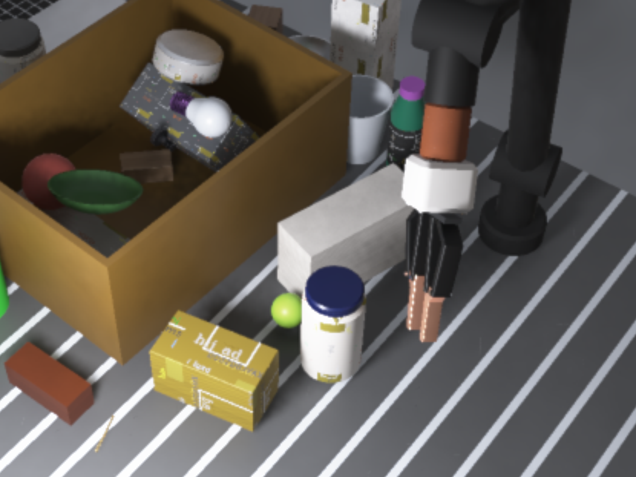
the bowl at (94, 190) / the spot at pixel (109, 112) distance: 0.21 metres.
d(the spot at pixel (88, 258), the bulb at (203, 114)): 0.26 metres.
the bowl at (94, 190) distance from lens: 1.40 metres.
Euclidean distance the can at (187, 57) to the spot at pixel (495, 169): 0.39 metres.
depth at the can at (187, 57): 1.46 metres.
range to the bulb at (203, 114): 1.40 metres.
